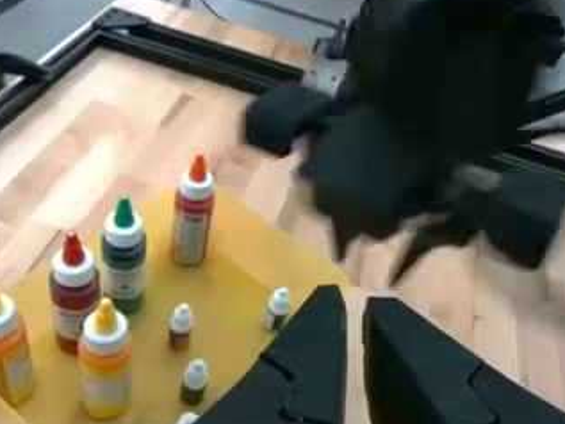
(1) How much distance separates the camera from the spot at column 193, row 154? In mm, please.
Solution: 671 mm, roughly.
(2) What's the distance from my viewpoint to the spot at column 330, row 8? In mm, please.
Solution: Approximately 3035 mm.
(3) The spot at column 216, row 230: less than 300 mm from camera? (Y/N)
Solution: N.
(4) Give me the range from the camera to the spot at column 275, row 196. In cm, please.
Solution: I'd estimate 64.8 cm.
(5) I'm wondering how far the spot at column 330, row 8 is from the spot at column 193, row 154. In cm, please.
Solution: Approximately 259.6 cm.
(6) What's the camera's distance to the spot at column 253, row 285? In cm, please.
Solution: About 54.9 cm from the camera.
